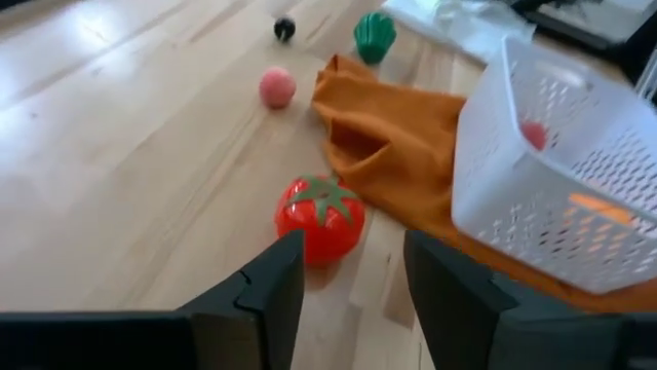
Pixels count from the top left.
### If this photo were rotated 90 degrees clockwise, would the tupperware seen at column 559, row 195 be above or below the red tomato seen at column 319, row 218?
below

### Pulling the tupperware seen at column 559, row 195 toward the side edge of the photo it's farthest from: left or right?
left

